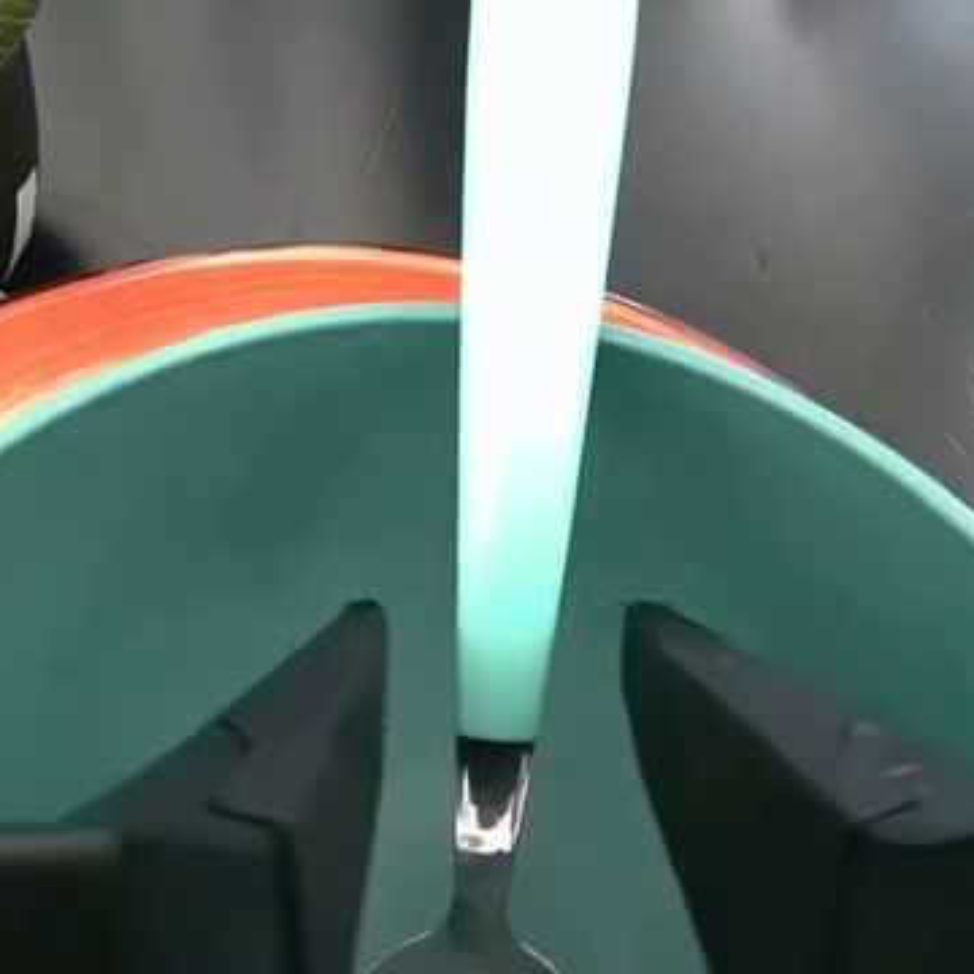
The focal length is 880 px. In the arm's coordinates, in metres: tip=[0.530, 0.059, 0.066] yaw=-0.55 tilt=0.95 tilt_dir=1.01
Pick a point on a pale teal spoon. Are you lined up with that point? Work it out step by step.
Pale teal spoon: pixel (539, 323)
Spot straight below the gripper: (512, 647)
Gap right in the picture ≈ 0.000 m
Gap up in the picture ≈ 0.017 m
Picture right, in the arm's axes = (cos(yaw), sin(yaw)) = (cos(-0.55), sin(-0.55)) = (0.853, -0.523)
Picture up, in the arm's axes = (-sin(yaw), cos(yaw)) = (0.523, 0.853)
Move = gap right * picture right + gap up * picture up = 0.000 * (0.853, -0.523) + 0.017 * (0.523, 0.853) = (0.009, 0.015) m
Target = tip + move = (0.530, 0.059) + (0.009, 0.015) = (0.539, 0.074) m
Length of the move = sqrt(0.009^2 + 0.015^2) = 0.017 m
Lined up (within 0.02 m)? 0.017 < 0.02, so yes
